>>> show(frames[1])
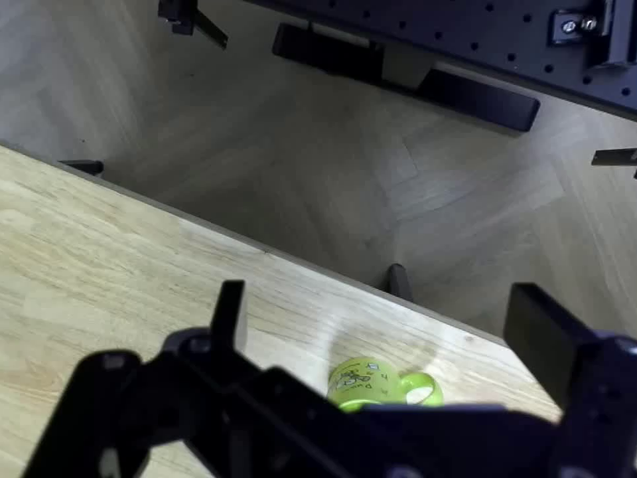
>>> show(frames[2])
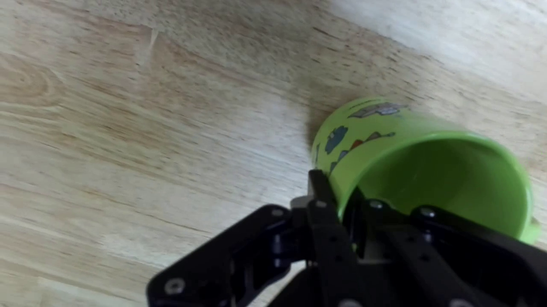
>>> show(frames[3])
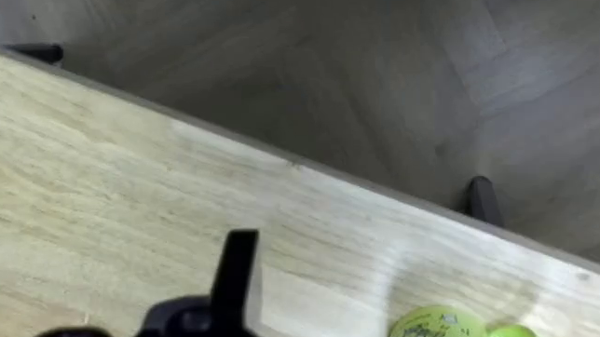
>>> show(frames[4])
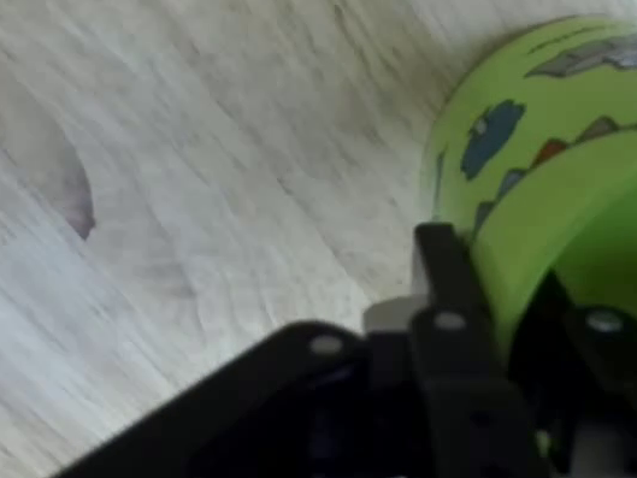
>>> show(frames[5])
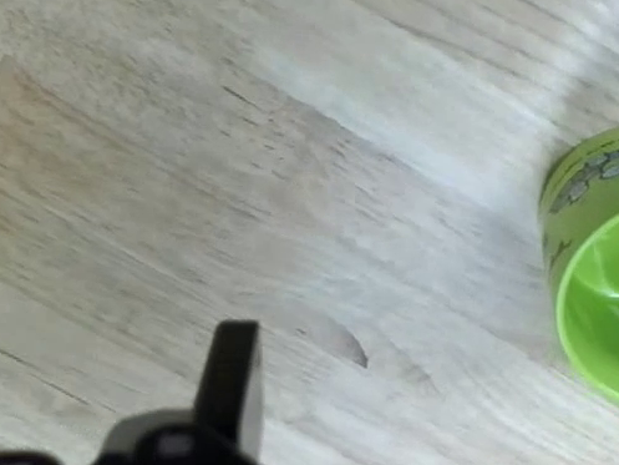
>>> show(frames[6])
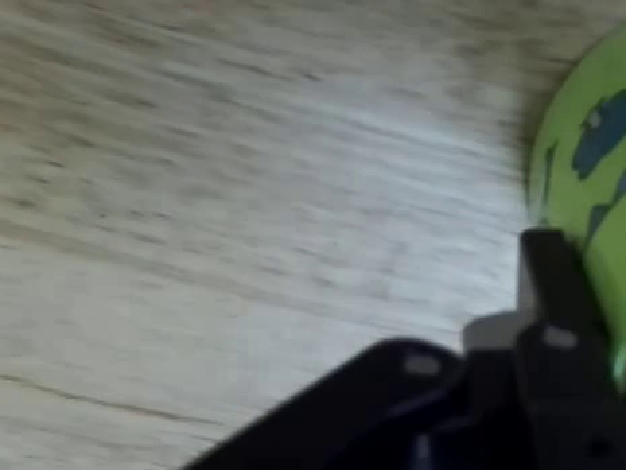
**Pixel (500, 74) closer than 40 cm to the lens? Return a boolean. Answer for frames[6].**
true

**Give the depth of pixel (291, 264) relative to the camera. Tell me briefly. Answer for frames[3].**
Pixel (291, 264) is at a depth of 54.3 cm.

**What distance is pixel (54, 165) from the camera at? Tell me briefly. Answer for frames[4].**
The estimated depth of pixel (54, 165) from the camera is 22.1 cm.

